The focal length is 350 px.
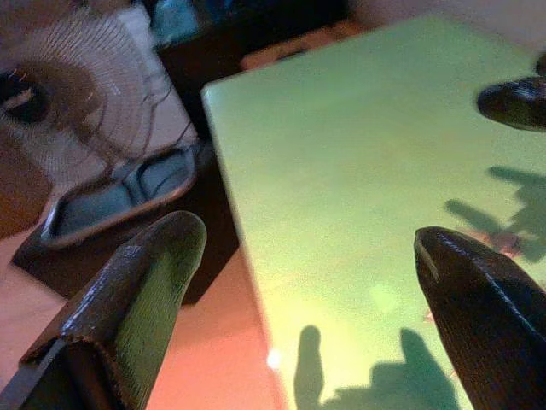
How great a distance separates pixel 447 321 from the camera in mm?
82

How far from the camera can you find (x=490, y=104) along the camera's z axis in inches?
7.81

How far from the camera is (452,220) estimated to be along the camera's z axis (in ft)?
1.079

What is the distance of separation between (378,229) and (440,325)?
0.867 ft

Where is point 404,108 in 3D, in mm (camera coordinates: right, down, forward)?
(170, -131, 465)

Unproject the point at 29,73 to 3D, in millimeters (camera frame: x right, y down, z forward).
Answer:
(-448, -242, 626)

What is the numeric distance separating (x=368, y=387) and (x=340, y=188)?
20.5 cm

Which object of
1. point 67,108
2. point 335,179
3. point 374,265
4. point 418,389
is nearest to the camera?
point 418,389

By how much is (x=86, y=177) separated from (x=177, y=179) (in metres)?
0.216

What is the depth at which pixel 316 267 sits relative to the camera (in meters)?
0.329

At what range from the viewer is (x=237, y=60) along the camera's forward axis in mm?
944

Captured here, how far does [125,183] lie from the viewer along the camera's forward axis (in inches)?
35.28

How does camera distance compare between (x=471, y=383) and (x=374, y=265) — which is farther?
(x=374, y=265)

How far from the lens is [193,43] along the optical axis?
88.8cm

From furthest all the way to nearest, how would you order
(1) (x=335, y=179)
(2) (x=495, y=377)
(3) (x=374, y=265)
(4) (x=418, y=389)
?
(1) (x=335, y=179) → (3) (x=374, y=265) → (4) (x=418, y=389) → (2) (x=495, y=377)

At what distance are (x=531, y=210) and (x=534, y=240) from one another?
0.113 ft

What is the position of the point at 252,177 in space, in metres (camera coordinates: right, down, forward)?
(-0.030, -0.038, 0.438)

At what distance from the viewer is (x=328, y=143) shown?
45.0 centimetres

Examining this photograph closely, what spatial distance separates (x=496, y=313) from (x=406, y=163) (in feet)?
1.149

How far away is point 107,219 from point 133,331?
0.831 meters

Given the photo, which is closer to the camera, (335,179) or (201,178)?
(335,179)

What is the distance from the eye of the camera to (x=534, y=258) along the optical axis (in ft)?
0.942

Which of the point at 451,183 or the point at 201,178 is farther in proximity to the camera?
the point at 201,178
